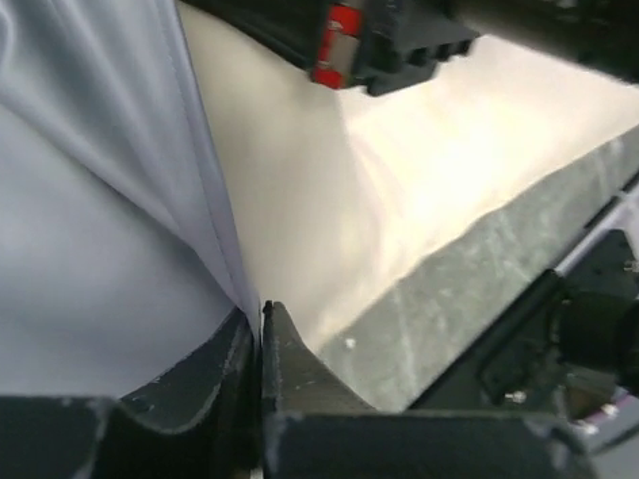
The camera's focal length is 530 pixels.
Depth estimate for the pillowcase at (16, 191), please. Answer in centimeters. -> Roughly 18.9 cm
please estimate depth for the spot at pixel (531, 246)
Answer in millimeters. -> Roughly 454 mm
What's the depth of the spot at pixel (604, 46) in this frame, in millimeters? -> Roughly 118 mm
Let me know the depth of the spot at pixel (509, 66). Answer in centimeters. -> Roughly 31.8 cm
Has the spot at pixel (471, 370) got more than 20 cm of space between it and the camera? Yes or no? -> Yes
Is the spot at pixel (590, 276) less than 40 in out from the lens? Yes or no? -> Yes
